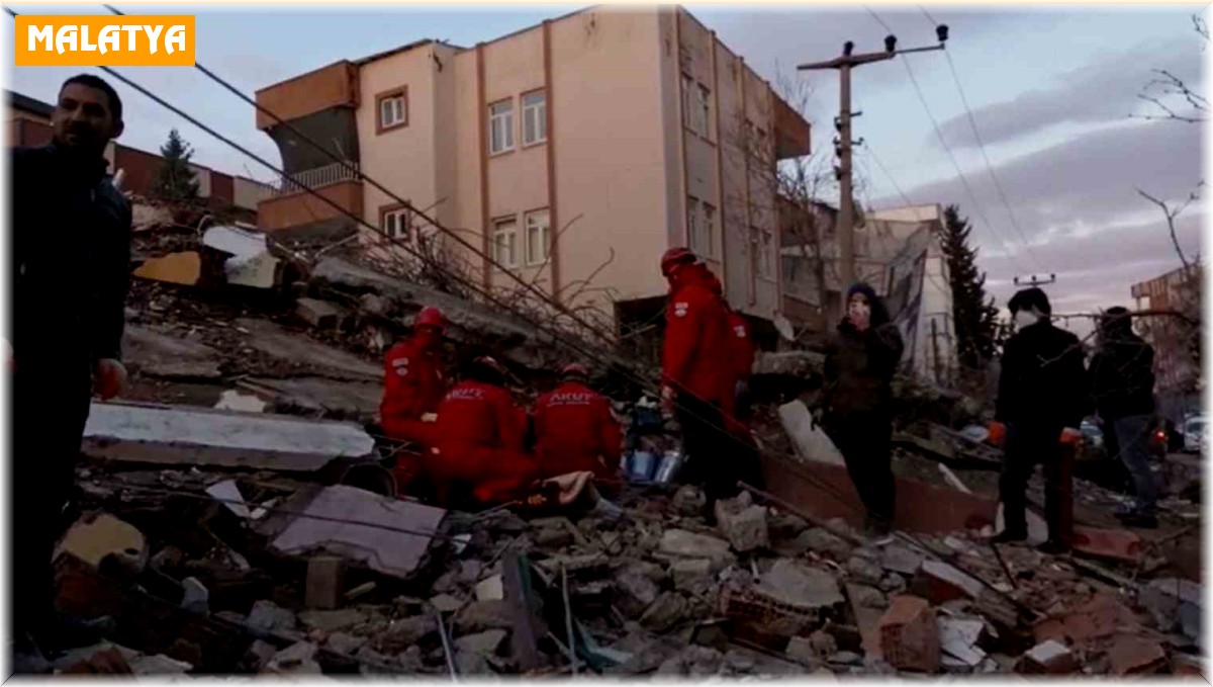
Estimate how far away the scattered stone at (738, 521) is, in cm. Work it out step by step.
Edges: (743, 491), (743, 552)
True span ≈ 31.4 cm
Span in pixels = 552 - 491 = 61 px
Focal length ≈ 1080 px
Distance = focal length · true span / span in pixels = 1080 · 31.4 / 61 = 555.9 cm
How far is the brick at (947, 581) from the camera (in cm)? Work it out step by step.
Edges: (917, 568), (977, 599)
True span ≈ 31.7 cm
Span in pixels = √((977 - 917)² + (599 - 568)²) = 68 px
Distance = focal length · true span / span in pixels = 1080 · 31.7 / 68 = 503.5 cm
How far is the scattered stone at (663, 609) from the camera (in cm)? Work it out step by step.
Edges: (647, 629), (682, 595)
True span ≈ 20.8 cm
Span in pixels = √((682 - 647)² + (629 - 595)²) = 49 px
Distance = focal length · true span / span in pixels = 1080 · 20.8 / 49 = 458.4 cm
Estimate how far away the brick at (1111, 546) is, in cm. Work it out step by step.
Edges: (1075, 538), (1142, 548)
True span ≈ 40.1 cm
Span in pixels = √((1142 - 1075)² + (548 - 538)²) = 68 px
Distance = focal length · true span / span in pixels = 1080 · 40.1 / 68 = 636.9 cm
